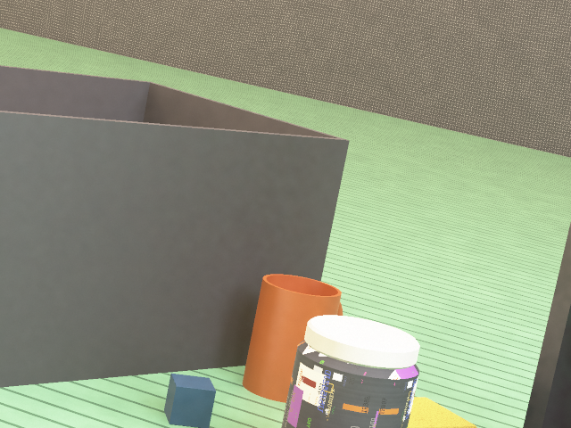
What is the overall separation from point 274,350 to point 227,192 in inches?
5.73

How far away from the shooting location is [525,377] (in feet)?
4.763

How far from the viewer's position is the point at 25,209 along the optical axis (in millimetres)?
1069

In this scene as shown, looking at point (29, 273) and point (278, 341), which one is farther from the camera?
point (278, 341)

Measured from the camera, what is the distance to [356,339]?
0.956 metres

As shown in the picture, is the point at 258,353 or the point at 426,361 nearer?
the point at 258,353

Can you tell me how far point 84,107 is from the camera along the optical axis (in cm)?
145.2

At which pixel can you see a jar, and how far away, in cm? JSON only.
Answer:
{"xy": [351, 375], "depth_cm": 94.3}

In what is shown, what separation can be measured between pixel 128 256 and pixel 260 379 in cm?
16.2

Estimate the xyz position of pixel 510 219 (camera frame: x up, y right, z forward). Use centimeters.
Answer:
(-1.1, 42.5, 260.9)

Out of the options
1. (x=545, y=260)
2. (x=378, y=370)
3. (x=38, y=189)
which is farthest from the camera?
(x=545, y=260)

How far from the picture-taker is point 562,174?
12.001 feet

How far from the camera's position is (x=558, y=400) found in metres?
0.977

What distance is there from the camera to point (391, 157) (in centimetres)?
326.2

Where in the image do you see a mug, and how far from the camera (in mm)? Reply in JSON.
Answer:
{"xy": [284, 330], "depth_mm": 1192}

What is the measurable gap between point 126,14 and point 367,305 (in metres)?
3.256

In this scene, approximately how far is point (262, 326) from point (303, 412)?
248mm

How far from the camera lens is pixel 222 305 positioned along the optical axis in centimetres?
125.0

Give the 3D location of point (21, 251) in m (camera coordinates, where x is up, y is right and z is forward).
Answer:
(-0.030, -0.205, 1.077)
